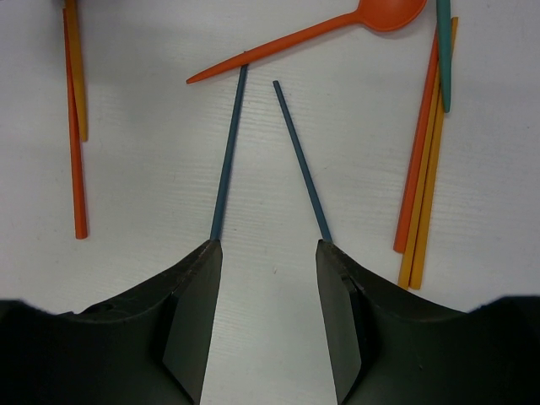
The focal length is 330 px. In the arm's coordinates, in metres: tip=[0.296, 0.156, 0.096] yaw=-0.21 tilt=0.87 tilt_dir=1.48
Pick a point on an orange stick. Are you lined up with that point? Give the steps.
Orange stick: at (403, 223)
Going straight down, the gripper lands at: (287, 230)
Offset right in the picture ≈ 0.081 m
Offset up in the picture ≈ 0.006 m
Picture right, in the arm's axes = (cos(yaw), sin(yaw)) = (cos(-0.21), sin(-0.21)) = (0.978, -0.208)
Picture up, in the arm's axes = (-sin(yaw), cos(yaw)) = (0.208, 0.978)
Move = offset right × picture right + offset up × picture up = 0.081 × (0.978, -0.208) + 0.006 × (0.208, 0.978) = (0.080, -0.011) m
Goal = tip + move = (0.296, 0.156) + (0.080, -0.011) = (0.376, 0.145) m
Length of the move = √(0.080² + (-0.011)²) = 0.081 m
Lined up (within 0.02 m)? 0.081 ≥ 0.02, so no
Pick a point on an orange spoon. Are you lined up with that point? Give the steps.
Orange spoon: at (383, 16)
Going straight down, the gripper lands at: (287, 230)
Offset right in the picture ≈ 0.067 m
Offset up in the picture ≈ 0.144 m
Picture right, in the arm's axes = (cos(yaw), sin(yaw)) = (cos(-0.21), sin(-0.21)) = (0.978, -0.208)
Picture up, in the arm's axes = (-sin(yaw), cos(yaw)) = (0.208, 0.978)
Move = offset right × picture right + offset up × picture up = 0.067 × (0.978, -0.208) + 0.144 × (0.208, 0.978) = (0.095, 0.127) m
Goal = tip + move = (0.296, 0.156) + (0.095, 0.127) = (0.391, 0.283) m
Length of the move = √(0.095² + 0.127²) = 0.159 m
Lined up (within 0.02 m)? 0.159 ≥ 0.02, so no
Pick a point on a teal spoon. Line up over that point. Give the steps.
Teal spoon: at (447, 63)
Going straight down, the gripper lands at: (287, 230)
Offset right in the picture ≈ 0.108 m
Offset up in the picture ≈ 0.111 m
Picture right, in the arm's axes = (cos(yaw), sin(yaw)) = (cos(-0.21), sin(-0.21)) = (0.978, -0.208)
Picture up, in the arm's axes = (-sin(yaw), cos(yaw)) = (0.208, 0.978)
Move = offset right × picture right + offset up × picture up = 0.108 × (0.978, -0.208) + 0.111 × (0.208, 0.978) = (0.129, 0.086) m
Goal = tip + move = (0.296, 0.156) + (0.129, 0.086) = (0.425, 0.242) m
Length of the move = √(0.129² + 0.086²) = 0.155 m
Lined up to begin with (within 0.02 m)? 0.155 ≥ 0.02, so no
